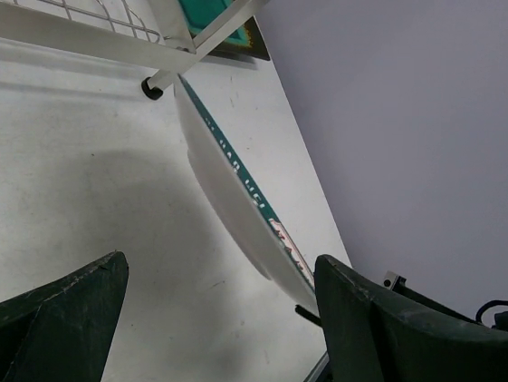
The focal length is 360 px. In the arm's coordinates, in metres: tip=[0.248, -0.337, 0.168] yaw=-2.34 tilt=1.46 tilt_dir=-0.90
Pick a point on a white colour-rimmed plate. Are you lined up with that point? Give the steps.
White colour-rimmed plate: pixel (243, 209)
Spot straight below the gripper: (49, 318)
Gap right in the image ≈ 0.010 m
Gap up in the image ≈ 0.027 m
Image right, in the arm's axes = (cos(yaw), sin(yaw)) = (cos(-2.34), sin(-2.34)) = (-0.696, -0.718)
Image up, in the arm's axes = (-sin(yaw), cos(yaw)) = (0.718, -0.696)
Move = gap right × image right + gap up × image up = 0.010 × (-0.696, -0.718) + 0.027 × (0.718, -0.696) = (0.012, -0.026) m
Target = tip + move = (0.248, -0.337) + (0.012, -0.026) = (0.260, -0.363) m
Length of the move = √(0.012² + (-0.026)²) = 0.029 m
Lined up (within 0.02 m)? 0.029 ≥ 0.02, so no
